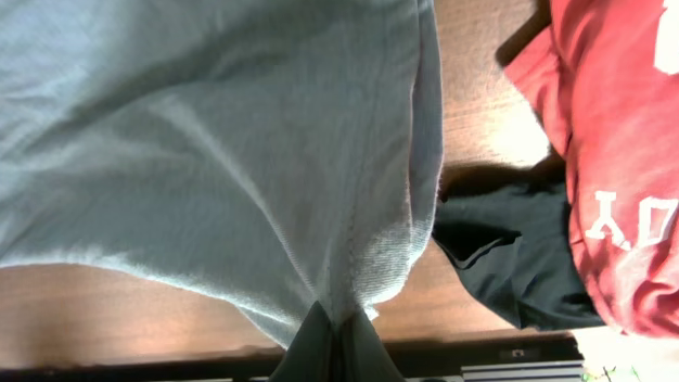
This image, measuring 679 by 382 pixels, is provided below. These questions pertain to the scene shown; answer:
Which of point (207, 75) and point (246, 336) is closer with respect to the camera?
point (207, 75)

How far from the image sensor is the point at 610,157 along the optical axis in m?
0.166

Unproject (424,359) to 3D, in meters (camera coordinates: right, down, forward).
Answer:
(0.083, 0.164, 0.341)

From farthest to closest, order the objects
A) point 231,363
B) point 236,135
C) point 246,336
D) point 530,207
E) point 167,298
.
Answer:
point 231,363 → point 246,336 → point 167,298 → point 530,207 → point 236,135

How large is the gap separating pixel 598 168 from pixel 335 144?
0.129m

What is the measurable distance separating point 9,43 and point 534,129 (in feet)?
0.927

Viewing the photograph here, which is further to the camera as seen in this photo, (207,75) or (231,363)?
(231,363)

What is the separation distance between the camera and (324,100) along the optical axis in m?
0.168

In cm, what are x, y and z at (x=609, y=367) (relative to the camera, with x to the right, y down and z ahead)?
(25.6, 16.7, 33.4)

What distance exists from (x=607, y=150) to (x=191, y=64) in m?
0.204

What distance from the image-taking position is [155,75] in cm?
18.0

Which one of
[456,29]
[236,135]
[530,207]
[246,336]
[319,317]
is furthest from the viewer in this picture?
[246,336]

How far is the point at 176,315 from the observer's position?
0.348 m

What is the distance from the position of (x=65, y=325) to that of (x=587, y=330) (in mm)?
523

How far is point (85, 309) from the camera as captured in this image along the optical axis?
358mm

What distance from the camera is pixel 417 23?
0.497ft

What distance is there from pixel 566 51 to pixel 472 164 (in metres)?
0.075

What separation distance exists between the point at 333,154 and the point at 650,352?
34.8cm

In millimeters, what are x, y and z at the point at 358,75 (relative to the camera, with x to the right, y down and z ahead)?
(9, -53, 162)

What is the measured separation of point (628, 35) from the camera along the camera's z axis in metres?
0.130

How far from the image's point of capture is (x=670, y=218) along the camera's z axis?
182 mm

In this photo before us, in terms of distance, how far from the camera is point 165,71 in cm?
17.8
